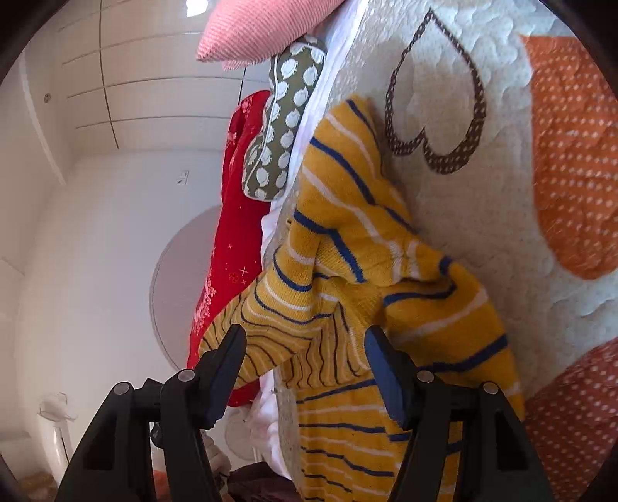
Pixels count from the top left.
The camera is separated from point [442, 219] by 12 cm.
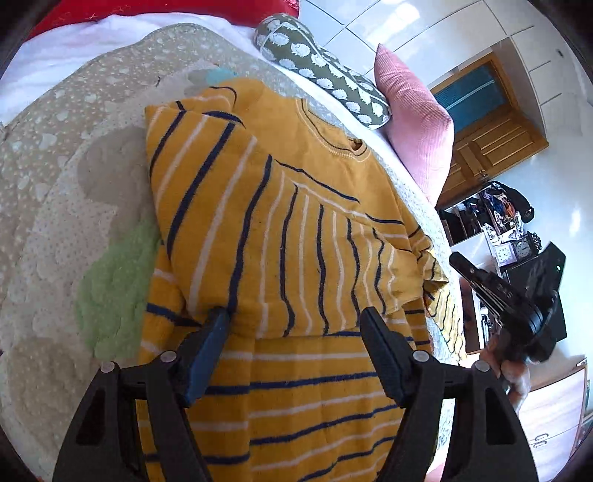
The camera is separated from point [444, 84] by 172 cm.
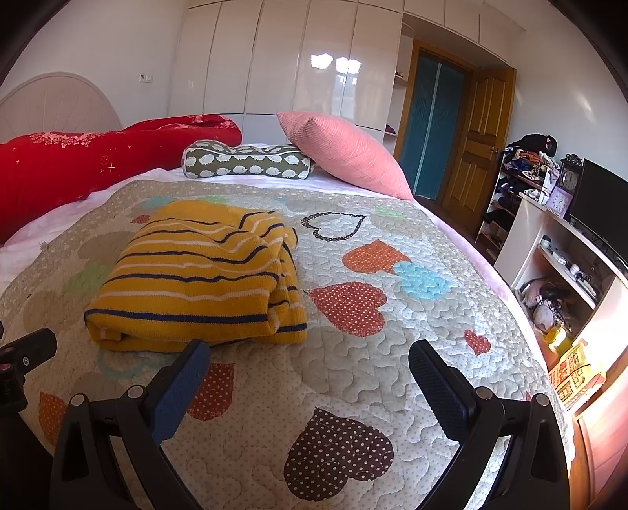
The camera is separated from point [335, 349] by 22 cm.
